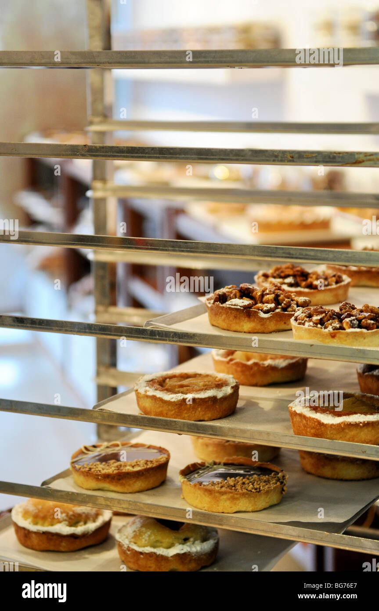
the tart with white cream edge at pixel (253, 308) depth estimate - 1.21m
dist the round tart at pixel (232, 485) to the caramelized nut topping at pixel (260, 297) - 0.21m
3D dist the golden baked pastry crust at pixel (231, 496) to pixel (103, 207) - 0.49m
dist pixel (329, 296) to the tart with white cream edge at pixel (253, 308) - 0.17m
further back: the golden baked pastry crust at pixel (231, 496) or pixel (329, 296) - pixel (329, 296)
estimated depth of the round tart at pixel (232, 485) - 1.18m
